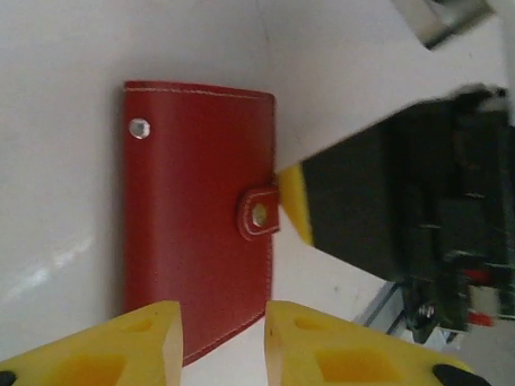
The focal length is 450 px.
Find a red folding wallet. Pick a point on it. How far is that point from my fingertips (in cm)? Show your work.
Where the fingertips would meet: pixel (223, 323), depth ≈ 9.4 cm
Red folding wallet: pixel (199, 142), depth ≈ 16.6 cm
Ahead = object depth - fingertip depth = 16.6 - 9.4 = 7.2 cm
Right of the fingertips ≈ -0.8 cm
Down from the fingertips ≈ -4.1 cm
Straight-line distance = sqrt(ahead^2 + right^2 + down^2) = sqrt(7.2^2 + (-0.8)^2 + (-4.1)^2) = 8.3 cm
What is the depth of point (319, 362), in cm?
6.8
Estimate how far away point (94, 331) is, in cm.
7.6
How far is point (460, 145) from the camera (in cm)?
12.4
